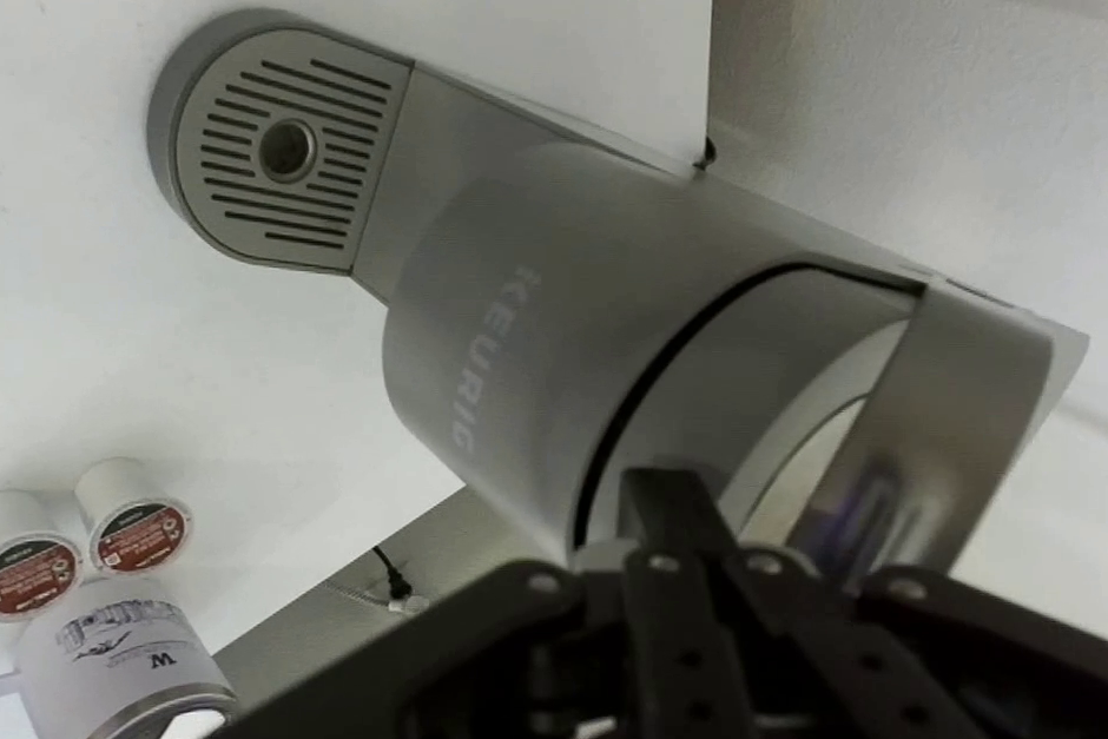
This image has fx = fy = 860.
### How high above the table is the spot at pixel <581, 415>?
270 mm.

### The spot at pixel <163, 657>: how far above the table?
77 mm.

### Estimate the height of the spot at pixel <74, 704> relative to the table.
77 mm.

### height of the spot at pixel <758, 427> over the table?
308 mm.

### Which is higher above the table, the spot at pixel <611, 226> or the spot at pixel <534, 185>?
The spot at pixel <611, 226>.

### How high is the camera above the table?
387 mm.

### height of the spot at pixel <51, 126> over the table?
0 mm.

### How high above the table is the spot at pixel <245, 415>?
0 mm.

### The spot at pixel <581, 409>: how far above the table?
269 mm.

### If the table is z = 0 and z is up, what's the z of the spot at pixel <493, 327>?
230 mm.

